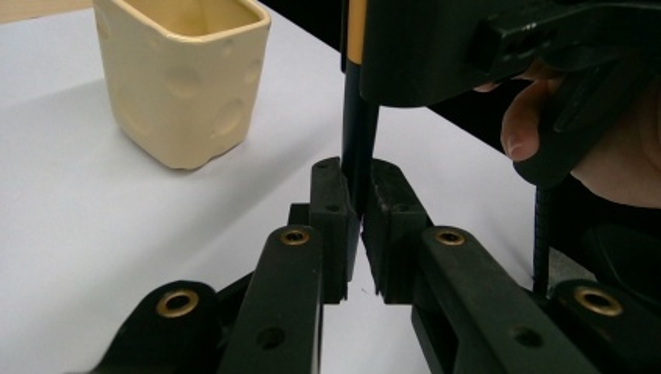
[request] How far away from the viewer does pixel (116, 125) sit?
[reply] approx. 10 in
[request] Pixel (78, 173) and pixel (201, 165): distance?
[reply] approx. 3 in
[request] What's the depth to pixel (78, 173)?
[reply] approx. 9 in
[request] In this picture, how far from the camera is pixel (292, 312)?
[reply] approx. 2 in
[request] Tell me which of pixel (200, 220) and pixel (264, 287) sits nearer to the lens.
[reply] pixel (264, 287)
[request] What's the range from the camera to pixel (201, 165)?
[reply] approx. 10 in
[request] What is the Euclidean distance between pixel (463, 281) and pixel (116, 125)?
[reply] approx. 11 in
